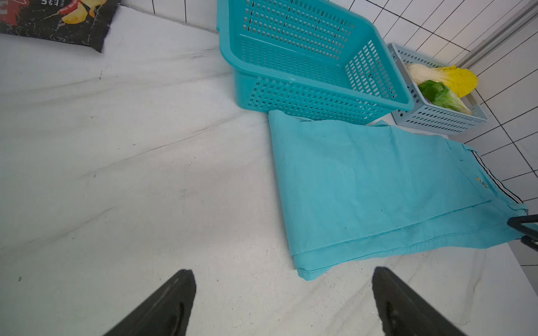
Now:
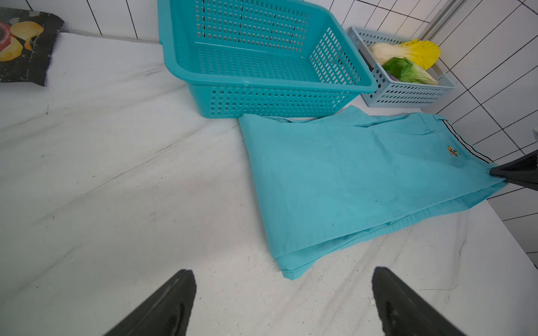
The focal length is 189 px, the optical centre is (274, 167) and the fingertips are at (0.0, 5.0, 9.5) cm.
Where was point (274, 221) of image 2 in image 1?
[296, 219]
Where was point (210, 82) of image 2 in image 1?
[257, 73]
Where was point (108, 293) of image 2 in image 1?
[135, 258]
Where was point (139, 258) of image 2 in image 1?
[166, 230]
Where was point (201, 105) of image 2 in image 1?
[241, 95]
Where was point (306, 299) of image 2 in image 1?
[317, 303]
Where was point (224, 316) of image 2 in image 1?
[237, 303]
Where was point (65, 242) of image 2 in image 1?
[102, 201]
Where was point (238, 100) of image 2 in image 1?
[277, 96]
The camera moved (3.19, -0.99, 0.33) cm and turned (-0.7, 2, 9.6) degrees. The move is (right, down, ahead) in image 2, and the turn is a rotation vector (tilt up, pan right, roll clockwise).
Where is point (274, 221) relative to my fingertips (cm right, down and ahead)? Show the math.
Match in image 1: (296, 219)
Lens distortion: small
Corrected for the turn = (296, 219) rotated by (0.7, -2, -9.6) degrees = (297, 213)
Parallax in x = 297 - 274 = 23 px
Pixels from centre = 297 - 274 = 23 px
Depth = (focal length * move right - pixels from centre * move ahead) / parallax = (189 * 3.19 - 23 * 0.33) / 23 = (602.91 - 7.59) / 23 = 595.32 / 23 = 25.9 cm
Right of the camera ≈ -0.1 cm
Down from the camera ≈ 6.9 cm
Offset = (right, down, depth) - fingertips = (-0.1, 6.9, 25.9) - (0.0, 5.0, 9.5) = (-0.1, 1.9, 16.4) cm
Is that point where the fingertips would close? no
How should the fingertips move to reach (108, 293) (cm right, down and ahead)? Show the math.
Match in image 1: (135, 258)
Lens distortion: small
Corrected for the turn = (135, 258) rotated by (0.7, -2, -9.6) degrees = (143, 280)
Parallax in x = 143 - 108 = 35 px
Pixels from centre = 143 - 274 = -131 px
Depth = (focal length * move right - pixels from centre * move ahead) / parallax = (189 * 3.19 - (-131) * 0.33) / 35 = (602.91 - (-43.23)) / 35 = 646.14 / 35 = 18.5 cm
Right of the camera ≈ -16.3 cm
Down from the camera ≈ 11.6 cm
Offset = (right, down, depth) - fingertips = (-16.3, 11.6, 18.5) - (0.0, 5.0, 9.5) = (-16.3, 6.6, 9.0) cm
Is that point where the fingertips would close? no
